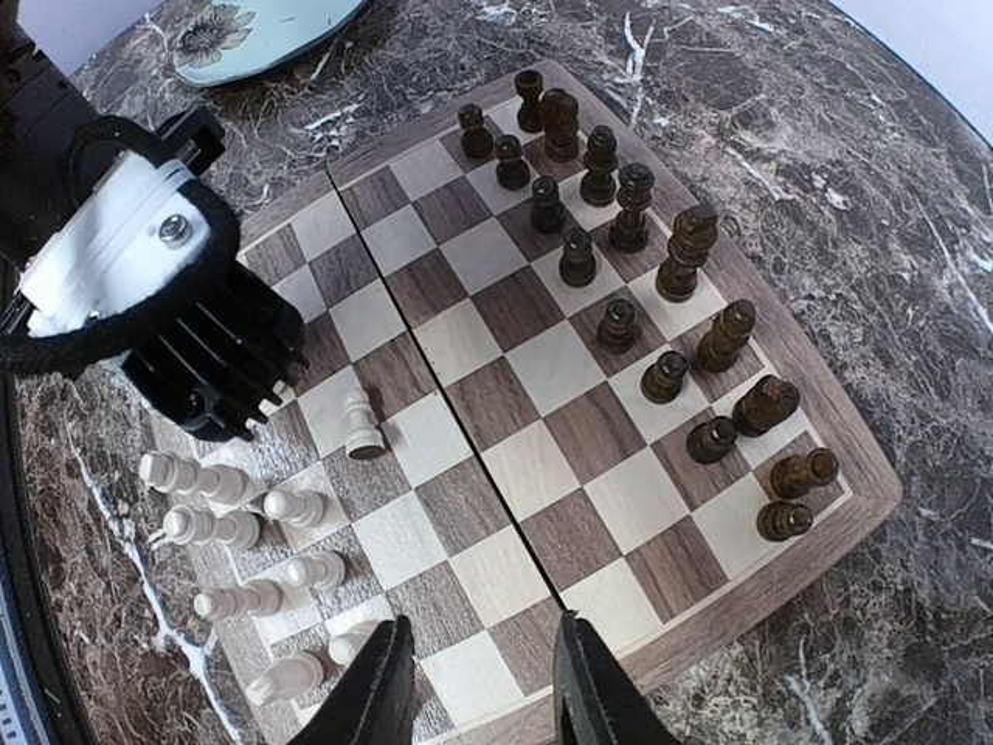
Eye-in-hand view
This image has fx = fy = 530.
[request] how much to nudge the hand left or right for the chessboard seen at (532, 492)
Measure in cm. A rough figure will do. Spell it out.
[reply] Right two centimetres.
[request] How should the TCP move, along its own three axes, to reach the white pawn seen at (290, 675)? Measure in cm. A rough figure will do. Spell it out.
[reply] Left seven centimetres, down eight centimetres, forward four centimetres.
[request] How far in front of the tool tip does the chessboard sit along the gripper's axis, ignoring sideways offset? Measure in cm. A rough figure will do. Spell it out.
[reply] Ten centimetres.
